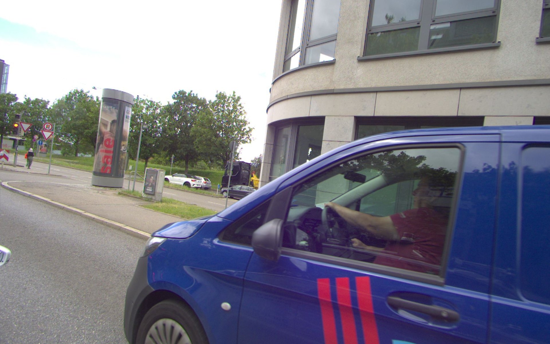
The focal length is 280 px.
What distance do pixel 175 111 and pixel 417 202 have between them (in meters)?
43.2

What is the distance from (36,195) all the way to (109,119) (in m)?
6.76

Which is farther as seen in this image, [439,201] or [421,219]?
[439,201]

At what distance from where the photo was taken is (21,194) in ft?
29.0

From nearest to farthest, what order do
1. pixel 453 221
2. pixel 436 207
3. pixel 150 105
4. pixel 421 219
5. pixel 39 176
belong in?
pixel 453 221 < pixel 421 219 < pixel 436 207 < pixel 39 176 < pixel 150 105

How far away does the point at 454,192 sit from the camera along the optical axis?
1512 mm

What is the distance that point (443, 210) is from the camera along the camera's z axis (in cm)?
153

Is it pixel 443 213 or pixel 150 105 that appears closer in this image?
pixel 443 213

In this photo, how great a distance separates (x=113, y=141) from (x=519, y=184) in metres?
16.3

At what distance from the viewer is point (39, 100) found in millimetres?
48730

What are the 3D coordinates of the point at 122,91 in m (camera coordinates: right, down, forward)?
(-7.86, -4.32, 14.41)

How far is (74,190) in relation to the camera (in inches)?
452

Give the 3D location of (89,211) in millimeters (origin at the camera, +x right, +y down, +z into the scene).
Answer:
(-4859, 784, 7358)

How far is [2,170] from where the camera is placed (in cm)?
1812

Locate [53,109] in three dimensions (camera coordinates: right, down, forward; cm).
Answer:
(-3840, -1162, 4866)

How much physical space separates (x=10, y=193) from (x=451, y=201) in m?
12.1

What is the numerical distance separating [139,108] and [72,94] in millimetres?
31177

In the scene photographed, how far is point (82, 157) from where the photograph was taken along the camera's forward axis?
179 feet

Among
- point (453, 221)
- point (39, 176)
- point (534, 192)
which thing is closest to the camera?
point (534, 192)

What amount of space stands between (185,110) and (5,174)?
2776 cm

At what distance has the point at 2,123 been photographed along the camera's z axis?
157 ft

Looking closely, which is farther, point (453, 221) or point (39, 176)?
point (39, 176)

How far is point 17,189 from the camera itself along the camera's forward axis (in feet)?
30.8
